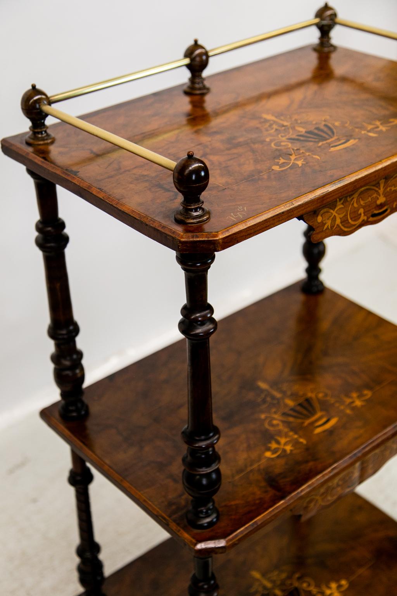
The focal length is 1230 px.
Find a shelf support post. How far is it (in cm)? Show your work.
Position in the image: (200, 395)
Edge pixels: (195, 255), (202, 527)
Size in pixels = √((202 − 195)² + (527 − 255)²) = 272 px
Real size ≈ 27.9 cm
Distance from the camera = focal length × real size / size in pixels = 1230 × 27.9 / 272 = 126.2 cm
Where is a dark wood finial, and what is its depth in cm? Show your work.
Position in the image: (191, 189)
Edge pixels: (190, 151), (192, 223)
Size in pixels = √((192 − 190)² + (223 − 151)²) = 72 px
Real size ≈ 6.8 cm
Distance from the camera = focal length × real size / size in pixels = 1230 × 6.8 / 72 = 116.2 cm
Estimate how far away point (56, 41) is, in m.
1.76
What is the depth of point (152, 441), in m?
1.45
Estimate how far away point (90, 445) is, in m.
1.44
